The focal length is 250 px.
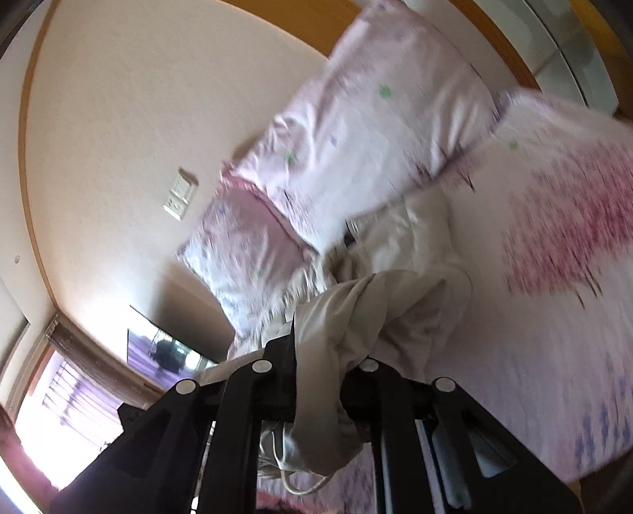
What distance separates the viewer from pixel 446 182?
395 mm

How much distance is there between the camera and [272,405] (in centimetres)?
6.7

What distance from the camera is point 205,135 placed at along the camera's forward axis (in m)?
0.60

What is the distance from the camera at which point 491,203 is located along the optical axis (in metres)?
0.28

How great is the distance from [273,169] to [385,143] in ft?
0.80

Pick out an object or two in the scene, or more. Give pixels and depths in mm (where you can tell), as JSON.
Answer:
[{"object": "window", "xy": [69, 400]}, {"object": "wall socket", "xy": [180, 194], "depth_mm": 723}]

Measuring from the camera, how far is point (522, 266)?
0.20 m

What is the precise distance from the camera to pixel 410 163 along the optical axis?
1.296 ft

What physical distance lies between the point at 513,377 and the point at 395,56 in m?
0.47

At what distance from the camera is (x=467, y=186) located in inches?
13.45

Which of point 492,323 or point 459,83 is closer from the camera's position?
point 492,323

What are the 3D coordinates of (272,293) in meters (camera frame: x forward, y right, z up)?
(0.672, -0.120, -0.100)

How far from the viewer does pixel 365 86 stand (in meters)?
0.34

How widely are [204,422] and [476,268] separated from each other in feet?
0.98

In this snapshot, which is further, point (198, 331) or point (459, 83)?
point (198, 331)

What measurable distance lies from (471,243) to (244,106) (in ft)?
1.96

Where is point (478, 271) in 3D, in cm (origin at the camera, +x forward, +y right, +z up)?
(25.0, 19.1, -1.7)

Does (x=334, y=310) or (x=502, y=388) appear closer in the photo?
(x=334, y=310)
